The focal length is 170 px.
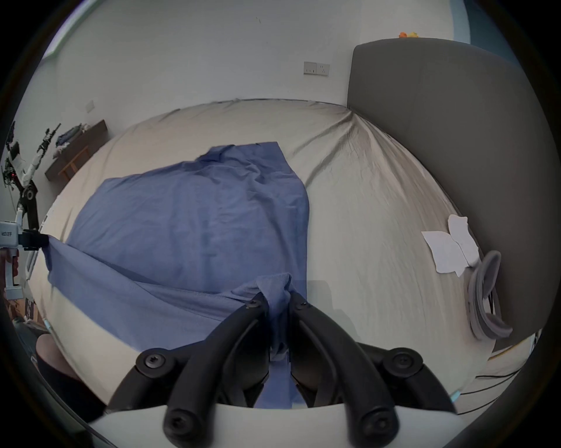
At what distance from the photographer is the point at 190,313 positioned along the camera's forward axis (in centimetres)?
16.3

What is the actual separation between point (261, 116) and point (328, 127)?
30.1 centimetres

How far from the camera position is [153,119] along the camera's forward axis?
881 mm

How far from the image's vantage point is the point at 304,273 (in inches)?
7.76

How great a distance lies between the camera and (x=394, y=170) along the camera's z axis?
0.376 metres

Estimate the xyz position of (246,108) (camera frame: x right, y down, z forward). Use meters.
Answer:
(-0.189, -0.637, 0.758)

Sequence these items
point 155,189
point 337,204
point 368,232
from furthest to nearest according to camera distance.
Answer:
point 155,189, point 337,204, point 368,232

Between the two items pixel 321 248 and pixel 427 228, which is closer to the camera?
pixel 321 248

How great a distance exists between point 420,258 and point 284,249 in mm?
230

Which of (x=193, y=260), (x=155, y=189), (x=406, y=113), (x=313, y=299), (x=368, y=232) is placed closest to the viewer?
(x=313, y=299)

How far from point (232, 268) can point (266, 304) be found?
0.124 metres

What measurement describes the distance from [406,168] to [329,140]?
0.850ft

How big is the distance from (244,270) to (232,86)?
1.271 metres

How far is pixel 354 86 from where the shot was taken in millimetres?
759

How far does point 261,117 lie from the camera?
63.0 cm

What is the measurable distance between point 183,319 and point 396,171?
0.557m

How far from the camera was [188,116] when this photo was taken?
2.484 feet

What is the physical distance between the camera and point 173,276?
18.8 cm

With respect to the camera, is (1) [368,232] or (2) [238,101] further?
(2) [238,101]

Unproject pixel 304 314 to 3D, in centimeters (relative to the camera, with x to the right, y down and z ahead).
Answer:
(1.2, 4.7, 7.8)

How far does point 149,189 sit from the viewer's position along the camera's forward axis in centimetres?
31.5

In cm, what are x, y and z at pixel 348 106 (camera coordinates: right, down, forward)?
(48.3, -83.7, 91.8)

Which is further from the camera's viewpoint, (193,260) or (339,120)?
(339,120)
